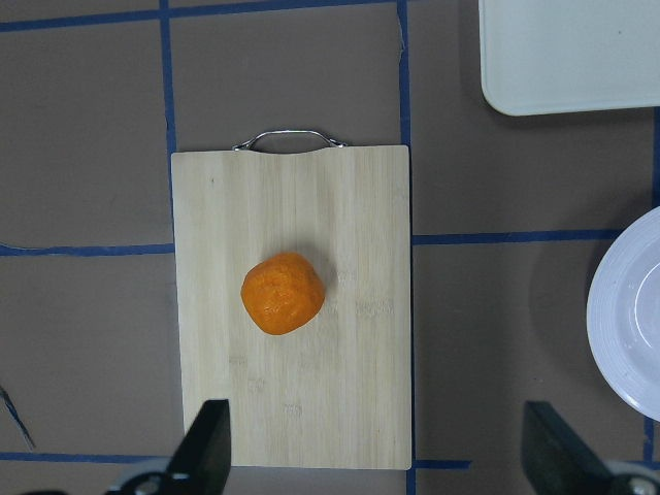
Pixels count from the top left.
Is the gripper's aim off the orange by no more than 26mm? No
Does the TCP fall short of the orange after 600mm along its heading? No
